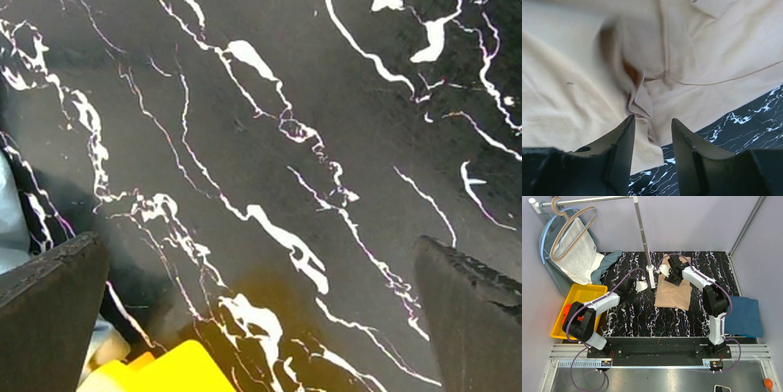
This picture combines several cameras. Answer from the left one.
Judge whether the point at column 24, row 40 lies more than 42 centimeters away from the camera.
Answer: no
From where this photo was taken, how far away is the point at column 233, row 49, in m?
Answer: 0.227 meters
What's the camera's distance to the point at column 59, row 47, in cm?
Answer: 30.3 centimeters
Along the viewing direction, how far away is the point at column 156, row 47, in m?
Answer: 0.255 meters
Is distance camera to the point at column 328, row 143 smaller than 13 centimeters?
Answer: no
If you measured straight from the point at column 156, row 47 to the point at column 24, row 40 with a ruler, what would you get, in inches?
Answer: 4.6 inches
